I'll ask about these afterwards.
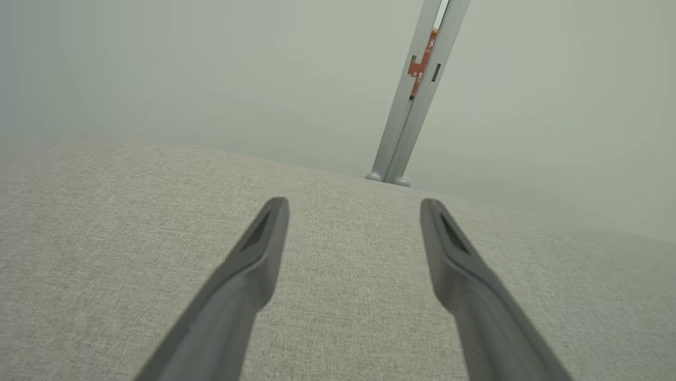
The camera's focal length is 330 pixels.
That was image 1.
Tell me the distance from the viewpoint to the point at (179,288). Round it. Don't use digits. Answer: twenty-three centimetres
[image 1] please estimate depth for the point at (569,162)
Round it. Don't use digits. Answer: seventy-seven centimetres
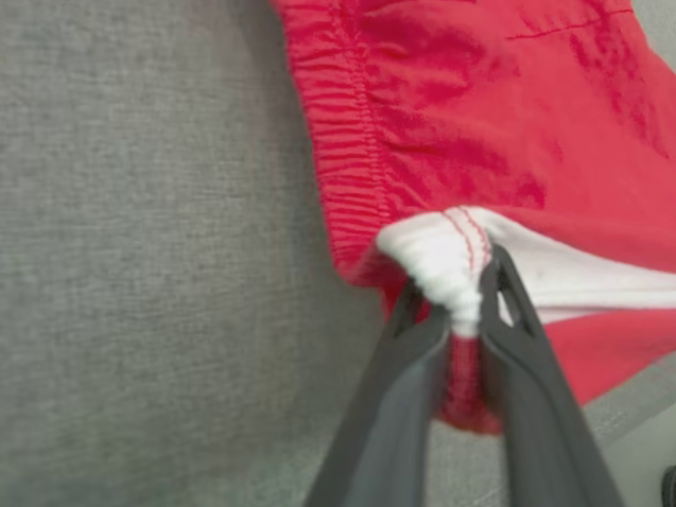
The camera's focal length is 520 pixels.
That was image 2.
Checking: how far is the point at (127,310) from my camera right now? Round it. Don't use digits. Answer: thirteen centimetres
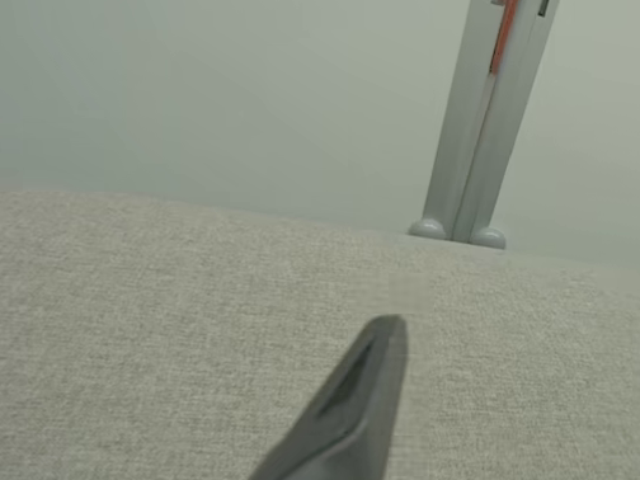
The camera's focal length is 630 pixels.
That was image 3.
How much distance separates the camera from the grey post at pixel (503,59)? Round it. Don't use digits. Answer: sixty centimetres
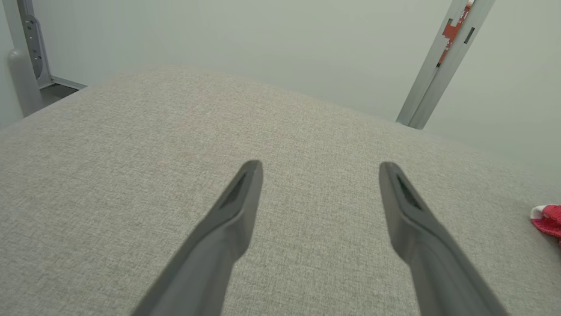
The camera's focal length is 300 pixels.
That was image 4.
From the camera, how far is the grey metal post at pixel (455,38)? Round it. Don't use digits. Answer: sixty centimetres
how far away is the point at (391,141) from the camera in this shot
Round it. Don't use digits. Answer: thirty-six centimetres
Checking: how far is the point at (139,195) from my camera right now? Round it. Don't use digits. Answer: twenty-three centimetres
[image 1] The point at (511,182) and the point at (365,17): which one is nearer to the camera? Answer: the point at (365,17)
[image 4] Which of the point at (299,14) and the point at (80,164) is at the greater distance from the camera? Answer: the point at (299,14)
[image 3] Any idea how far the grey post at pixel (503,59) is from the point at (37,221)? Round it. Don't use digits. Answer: forty-four centimetres
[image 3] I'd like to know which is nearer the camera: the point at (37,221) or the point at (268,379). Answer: the point at (268,379)
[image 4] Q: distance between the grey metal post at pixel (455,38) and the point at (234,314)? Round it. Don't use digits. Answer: seventy centimetres
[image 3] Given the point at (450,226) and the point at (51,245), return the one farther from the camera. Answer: the point at (450,226)
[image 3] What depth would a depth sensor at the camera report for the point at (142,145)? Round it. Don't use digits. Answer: sixty-six centimetres
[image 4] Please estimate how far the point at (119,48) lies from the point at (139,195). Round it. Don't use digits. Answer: seventy-two centimetres
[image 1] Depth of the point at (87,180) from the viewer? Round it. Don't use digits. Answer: thirty-two centimetres
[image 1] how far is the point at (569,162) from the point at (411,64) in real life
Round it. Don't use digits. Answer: forty-six centimetres
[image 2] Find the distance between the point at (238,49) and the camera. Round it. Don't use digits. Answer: fifteen centimetres
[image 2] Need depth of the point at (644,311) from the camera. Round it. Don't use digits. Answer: fourteen centimetres
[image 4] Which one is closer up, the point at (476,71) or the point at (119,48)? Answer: the point at (476,71)
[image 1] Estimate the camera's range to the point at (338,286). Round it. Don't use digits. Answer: twenty-six centimetres
